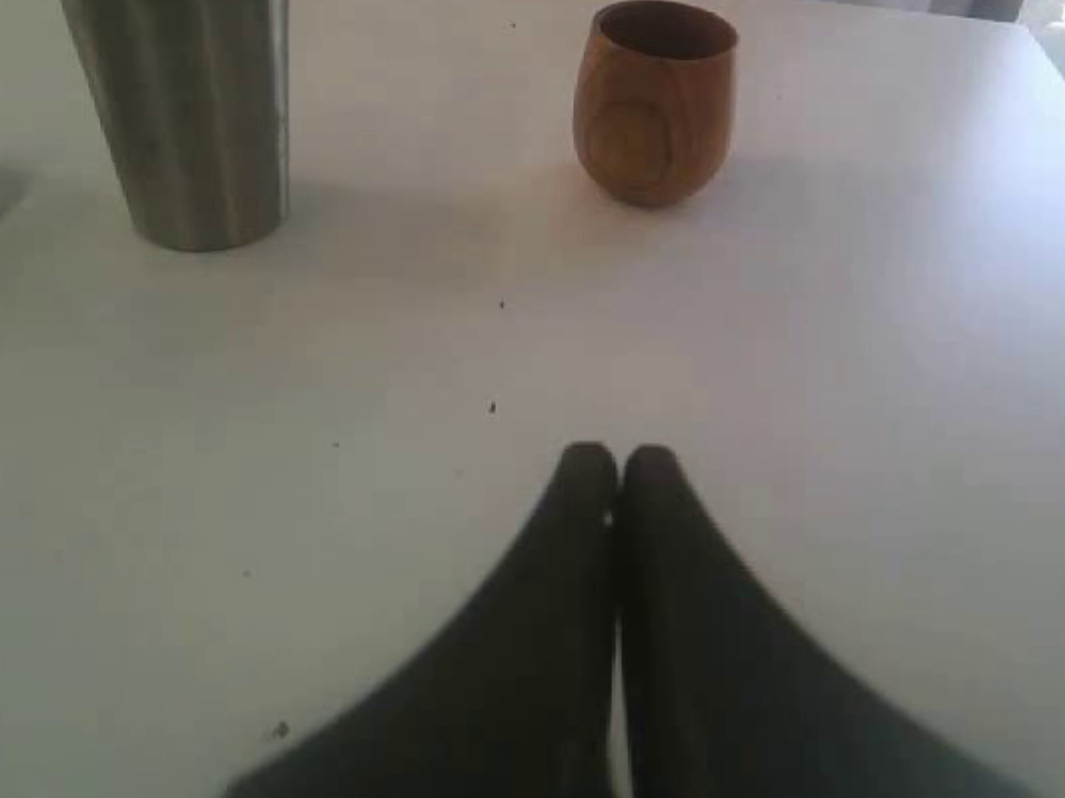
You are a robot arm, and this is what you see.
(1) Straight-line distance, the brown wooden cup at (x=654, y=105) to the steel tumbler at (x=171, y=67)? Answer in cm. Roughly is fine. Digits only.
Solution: 19
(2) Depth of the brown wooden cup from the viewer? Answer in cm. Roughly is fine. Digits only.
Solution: 42
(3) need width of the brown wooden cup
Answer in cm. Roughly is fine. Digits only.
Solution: 7
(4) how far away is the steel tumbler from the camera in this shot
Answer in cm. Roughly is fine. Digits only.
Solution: 34
